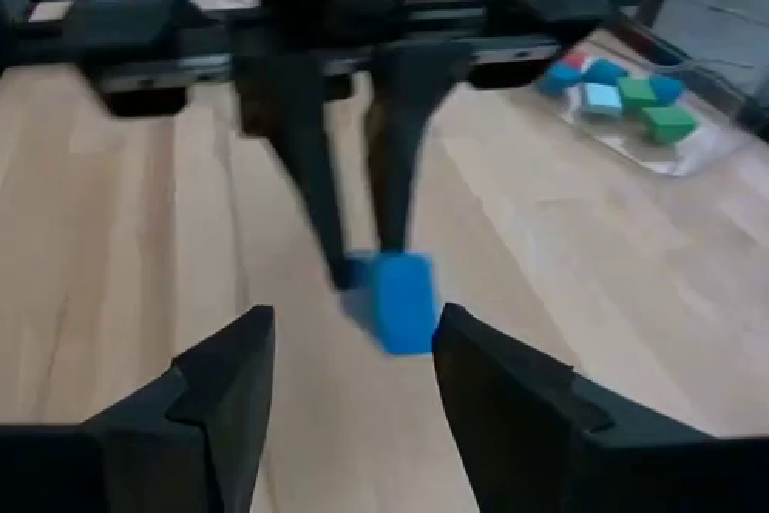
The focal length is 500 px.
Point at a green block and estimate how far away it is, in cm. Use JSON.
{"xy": [670, 124], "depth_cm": 43.7}
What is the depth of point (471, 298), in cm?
32.9
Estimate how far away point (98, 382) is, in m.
0.283
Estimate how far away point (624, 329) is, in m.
0.313
